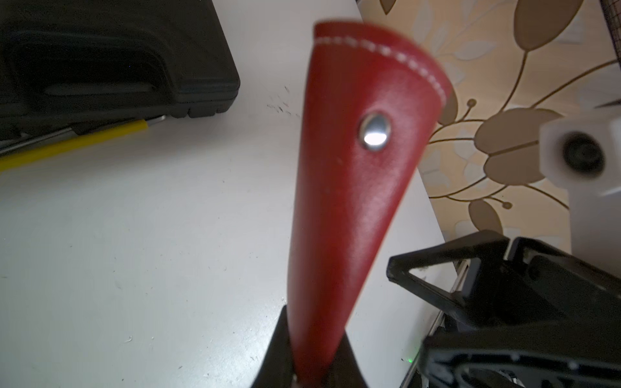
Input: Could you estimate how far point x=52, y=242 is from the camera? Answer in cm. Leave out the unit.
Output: 18.0
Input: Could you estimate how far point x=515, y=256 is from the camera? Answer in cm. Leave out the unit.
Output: 15.9
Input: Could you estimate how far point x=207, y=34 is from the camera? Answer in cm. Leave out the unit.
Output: 21.8
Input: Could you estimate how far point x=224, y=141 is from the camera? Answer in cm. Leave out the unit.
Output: 27.5
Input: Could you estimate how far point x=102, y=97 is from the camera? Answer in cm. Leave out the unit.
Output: 18.3
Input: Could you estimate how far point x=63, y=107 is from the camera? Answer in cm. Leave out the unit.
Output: 16.7
